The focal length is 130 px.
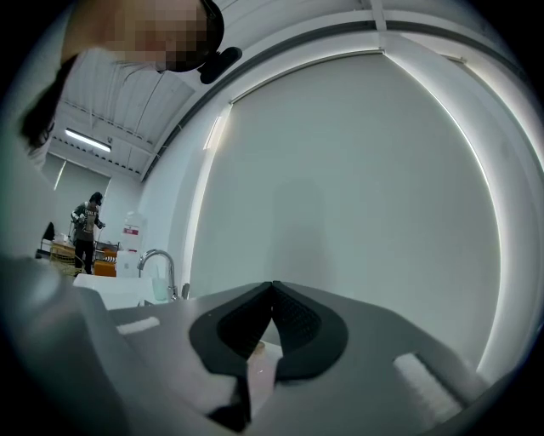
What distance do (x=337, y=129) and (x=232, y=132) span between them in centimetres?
78.4

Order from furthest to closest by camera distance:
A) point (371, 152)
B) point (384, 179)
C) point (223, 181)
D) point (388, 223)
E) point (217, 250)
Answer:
1. point (223, 181)
2. point (217, 250)
3. point (371, 152)
4. point (384, 179)
5. point (388, 223)

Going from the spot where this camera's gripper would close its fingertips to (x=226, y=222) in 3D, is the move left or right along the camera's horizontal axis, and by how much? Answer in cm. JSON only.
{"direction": "left", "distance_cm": 23.5}

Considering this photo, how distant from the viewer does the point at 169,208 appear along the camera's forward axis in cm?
76.9

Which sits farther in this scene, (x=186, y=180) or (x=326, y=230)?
(x=186, y=180)

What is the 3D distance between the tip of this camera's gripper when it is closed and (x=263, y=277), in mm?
408

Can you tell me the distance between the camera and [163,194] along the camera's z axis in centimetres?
96.8

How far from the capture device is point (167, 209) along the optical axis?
787mm

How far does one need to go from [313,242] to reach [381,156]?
40.7 cm

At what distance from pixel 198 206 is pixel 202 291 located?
1.784 feet

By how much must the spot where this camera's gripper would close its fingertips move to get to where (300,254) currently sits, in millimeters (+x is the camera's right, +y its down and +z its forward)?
(101, 74, 322)

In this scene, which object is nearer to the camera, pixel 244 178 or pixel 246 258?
pixel 246 258

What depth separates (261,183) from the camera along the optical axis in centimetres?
59.3

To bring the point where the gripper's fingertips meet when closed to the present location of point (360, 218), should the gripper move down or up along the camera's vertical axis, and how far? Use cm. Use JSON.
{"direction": "up", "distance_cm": 5.0}

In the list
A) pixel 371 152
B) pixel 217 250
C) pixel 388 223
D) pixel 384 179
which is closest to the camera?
pixel 388 223

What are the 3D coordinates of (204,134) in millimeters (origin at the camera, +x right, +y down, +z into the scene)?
(-570, -685, 888)

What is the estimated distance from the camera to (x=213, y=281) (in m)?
0.593

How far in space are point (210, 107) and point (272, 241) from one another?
61.09 inches

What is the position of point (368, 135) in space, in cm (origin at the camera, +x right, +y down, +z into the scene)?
(38.5, -33.0, 39.8)

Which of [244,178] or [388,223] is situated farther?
[244,178]

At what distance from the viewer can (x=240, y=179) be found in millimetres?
676

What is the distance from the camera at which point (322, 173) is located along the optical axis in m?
0.461

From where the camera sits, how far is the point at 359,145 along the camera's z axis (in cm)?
40.9

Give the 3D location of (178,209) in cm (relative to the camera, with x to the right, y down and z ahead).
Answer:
(-59.6, -5.3, 70.8)

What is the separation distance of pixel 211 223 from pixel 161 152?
2533mm

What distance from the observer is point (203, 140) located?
87.3 cm

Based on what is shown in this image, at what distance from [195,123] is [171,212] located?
1144 mm
